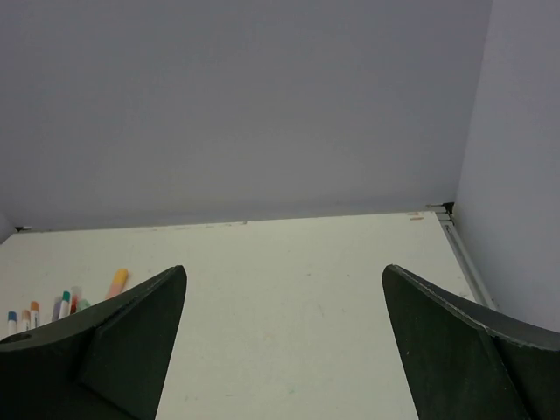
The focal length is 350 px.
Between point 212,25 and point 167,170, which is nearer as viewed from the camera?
point 212,25

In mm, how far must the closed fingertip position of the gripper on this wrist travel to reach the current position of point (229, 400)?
433

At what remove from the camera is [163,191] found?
0.852 m

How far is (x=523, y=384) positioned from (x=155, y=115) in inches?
31.04

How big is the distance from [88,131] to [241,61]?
0.389 metres

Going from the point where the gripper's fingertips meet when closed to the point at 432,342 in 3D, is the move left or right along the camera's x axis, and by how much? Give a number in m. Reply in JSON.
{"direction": "right", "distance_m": 0.044}

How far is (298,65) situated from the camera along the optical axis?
66.0cm

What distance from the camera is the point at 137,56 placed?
0.666 metres

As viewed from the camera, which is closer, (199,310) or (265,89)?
(199,310)

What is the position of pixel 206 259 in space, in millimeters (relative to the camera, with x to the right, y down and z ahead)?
(-176, 95, 749)

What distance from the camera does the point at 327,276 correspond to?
0.668 metres

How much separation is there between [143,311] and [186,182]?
76.4cm

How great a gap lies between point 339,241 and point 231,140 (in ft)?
1.068

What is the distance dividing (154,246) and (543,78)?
2.598 feet

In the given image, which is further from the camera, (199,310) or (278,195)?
(278,195)

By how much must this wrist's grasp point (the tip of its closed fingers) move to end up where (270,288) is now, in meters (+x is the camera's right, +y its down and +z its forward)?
(-0.030, 0.121, 0.510)

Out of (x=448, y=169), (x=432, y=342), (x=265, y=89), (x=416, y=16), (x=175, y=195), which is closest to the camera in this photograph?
(x=432, y=342)

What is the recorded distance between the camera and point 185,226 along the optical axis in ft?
2.822

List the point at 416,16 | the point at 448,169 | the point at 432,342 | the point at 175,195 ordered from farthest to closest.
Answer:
the point at 175,195 → the point at 448,169 → the point at 416,16 → the point at 432,342

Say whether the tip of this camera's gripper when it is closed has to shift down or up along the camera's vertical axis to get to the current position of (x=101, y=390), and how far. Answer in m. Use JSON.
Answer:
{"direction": "down", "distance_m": 0.024}

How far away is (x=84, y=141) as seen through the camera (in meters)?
0.783

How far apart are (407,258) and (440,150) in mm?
256

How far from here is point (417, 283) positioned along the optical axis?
11.7cm

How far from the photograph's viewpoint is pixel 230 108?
2.354 feet

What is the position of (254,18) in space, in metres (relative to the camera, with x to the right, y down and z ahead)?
(-0.059, -0.355, 0.615)

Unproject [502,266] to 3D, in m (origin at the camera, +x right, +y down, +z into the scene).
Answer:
(0.374, 0.088, 0.591)

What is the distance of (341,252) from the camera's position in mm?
718
